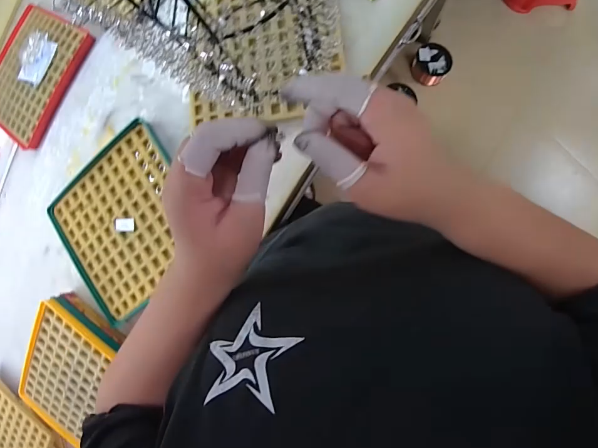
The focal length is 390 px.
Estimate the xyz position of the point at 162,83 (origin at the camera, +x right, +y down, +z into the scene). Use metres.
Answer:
(-0.240, -0.252, 0.619)

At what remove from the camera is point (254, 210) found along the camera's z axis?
0.24 m

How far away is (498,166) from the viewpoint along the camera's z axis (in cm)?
126.3

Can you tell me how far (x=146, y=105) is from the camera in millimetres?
634

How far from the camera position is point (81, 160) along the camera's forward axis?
0.65m

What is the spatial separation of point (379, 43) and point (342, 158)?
1.490 feet

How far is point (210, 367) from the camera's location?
23.0 cm

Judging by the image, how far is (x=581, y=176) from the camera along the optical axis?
1.21 m

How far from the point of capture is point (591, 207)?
47.48 inches

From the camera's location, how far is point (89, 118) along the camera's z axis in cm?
63.9

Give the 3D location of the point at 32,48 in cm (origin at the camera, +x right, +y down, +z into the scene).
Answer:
(-57.5, -39.5, 62.0)

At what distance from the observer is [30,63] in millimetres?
625

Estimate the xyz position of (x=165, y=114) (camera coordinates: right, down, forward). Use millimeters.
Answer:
(-235, -195, 631)
